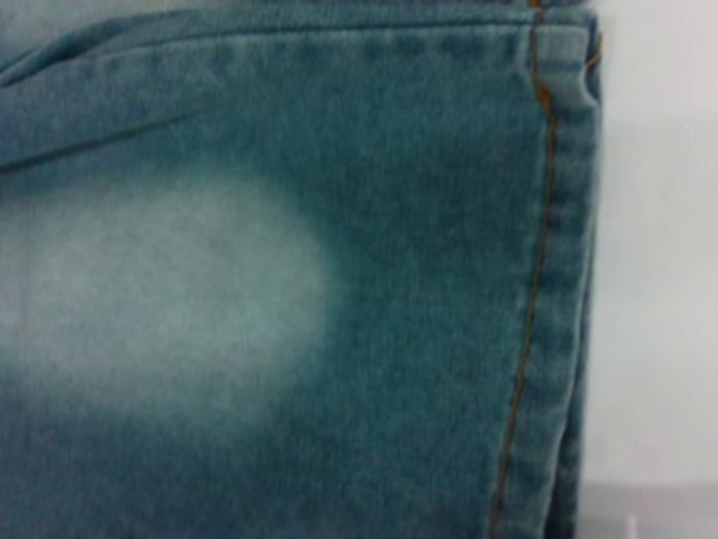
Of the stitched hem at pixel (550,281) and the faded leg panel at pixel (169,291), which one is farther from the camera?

faded leg panel

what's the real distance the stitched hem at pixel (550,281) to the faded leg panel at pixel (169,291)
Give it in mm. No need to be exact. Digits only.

139

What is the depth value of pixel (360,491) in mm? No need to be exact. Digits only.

214

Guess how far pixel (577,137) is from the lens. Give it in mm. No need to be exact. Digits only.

199

